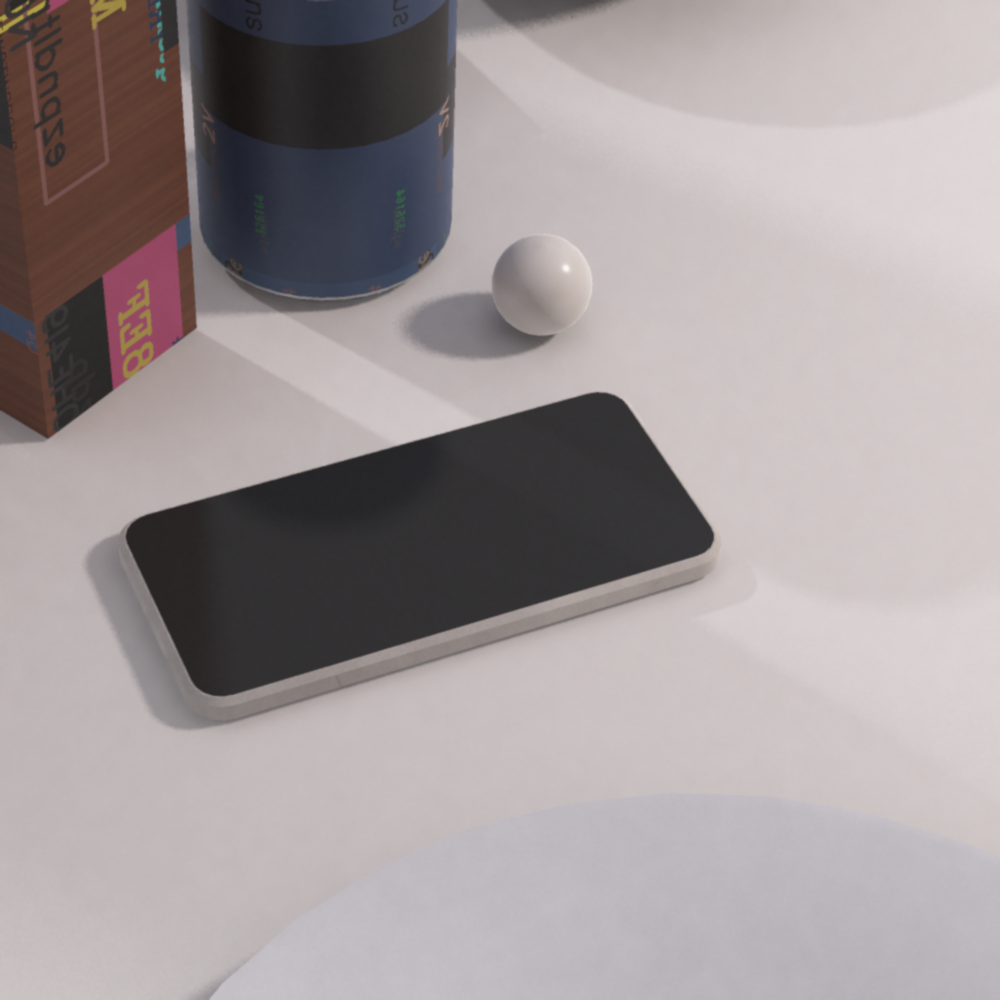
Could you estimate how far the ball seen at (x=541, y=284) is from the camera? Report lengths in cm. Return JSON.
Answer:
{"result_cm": 73.4}
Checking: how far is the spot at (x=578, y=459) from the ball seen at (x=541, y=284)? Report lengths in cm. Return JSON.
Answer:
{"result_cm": 5.7}
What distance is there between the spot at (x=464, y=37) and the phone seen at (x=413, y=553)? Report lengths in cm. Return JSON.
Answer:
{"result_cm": 24.1}
